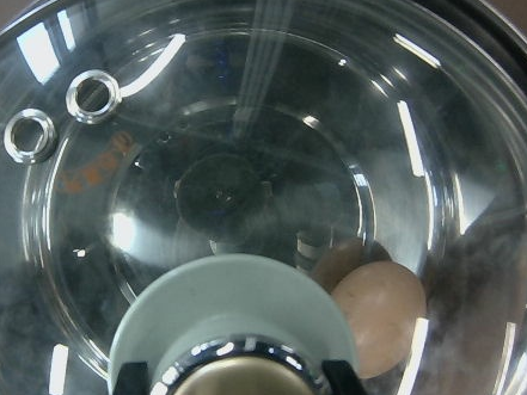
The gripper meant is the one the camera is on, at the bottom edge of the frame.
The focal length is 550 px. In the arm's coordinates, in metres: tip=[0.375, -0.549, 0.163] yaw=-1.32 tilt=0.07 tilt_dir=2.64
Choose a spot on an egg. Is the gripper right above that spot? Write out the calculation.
Egg: pixel (380, 296)
Going straight down, the gripper lands at: (232, 392)
Gap right in the image ≈ 0.070 m
Gap up in the image ≈ -0.005 m (measured in the arm's xy plane; from this camera angle, the point appears above the landing spot)
Image right, in the arm's axes = (cos(yaw), sin(yaw)) = (cos(-1.32), sin(-1.32)) = (0.248, -0.969)
Image up, in the arm's axes = (-sin(yaw), cos(yaw)) = (0.969, 0.248)
Move = gap right * image right + gap up * image up = 0.070 * (0.248, -0.969) + (-0.005) * (0.969, 0.248) = (0.013, -0.069) m
New position = tip + move = (0.375, -0.549) + (0.013, -0.069) = (0.388, -0.618) m
Distance to move = sqrt(0.013^2 + (-0.069)^2) = 0.070 m
Lined up (within 0.02 m)? 0.070 >= 0.02, so no
